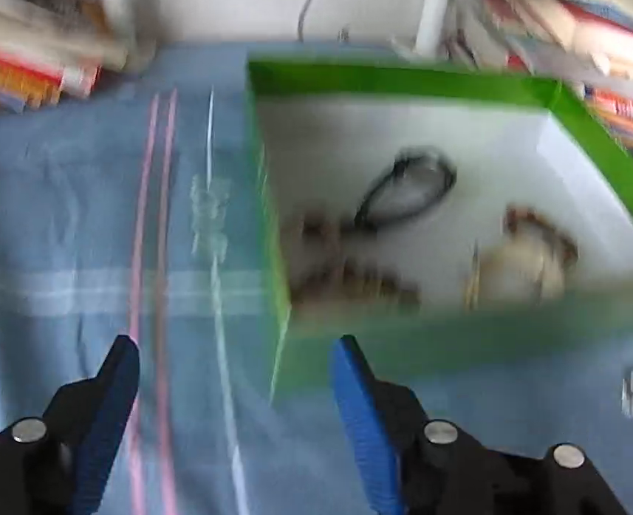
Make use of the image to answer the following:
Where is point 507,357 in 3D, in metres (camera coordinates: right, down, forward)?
(0.104, 0.053, 0.223)

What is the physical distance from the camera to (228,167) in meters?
0.313

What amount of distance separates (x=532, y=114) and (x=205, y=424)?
35.4cm

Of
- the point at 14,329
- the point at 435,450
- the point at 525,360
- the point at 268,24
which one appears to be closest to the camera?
the point at 435,450

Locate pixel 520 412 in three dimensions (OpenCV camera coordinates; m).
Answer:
(0.114, 0.084, 0.221)

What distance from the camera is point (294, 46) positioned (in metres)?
0.492

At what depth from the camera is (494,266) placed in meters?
0.256

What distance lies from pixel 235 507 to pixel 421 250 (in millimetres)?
186

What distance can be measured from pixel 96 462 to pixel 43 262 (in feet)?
0.690

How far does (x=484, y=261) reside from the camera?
25.6 cm

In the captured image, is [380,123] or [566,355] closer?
[566,355]

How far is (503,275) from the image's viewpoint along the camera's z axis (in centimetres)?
25.6

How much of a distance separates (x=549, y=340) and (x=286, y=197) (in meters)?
0.186

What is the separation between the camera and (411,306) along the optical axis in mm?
253

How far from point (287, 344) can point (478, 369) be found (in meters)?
0.121

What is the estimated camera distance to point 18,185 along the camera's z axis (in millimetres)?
276

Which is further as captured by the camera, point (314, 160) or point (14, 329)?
point (314, 160)

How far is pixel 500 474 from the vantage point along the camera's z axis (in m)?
0.075

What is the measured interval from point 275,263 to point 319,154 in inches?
6.93

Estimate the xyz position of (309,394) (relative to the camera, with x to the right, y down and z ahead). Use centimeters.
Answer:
(-0.2, 6.6, 21.2)

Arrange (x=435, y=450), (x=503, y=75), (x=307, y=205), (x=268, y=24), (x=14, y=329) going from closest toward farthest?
(x=435, y=450) → (x=14, y=329) → (x=307, y=205) → (x=503, y=75) → (x=268, y=24)

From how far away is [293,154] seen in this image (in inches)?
12.79

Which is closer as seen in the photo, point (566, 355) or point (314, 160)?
point (566, 355)
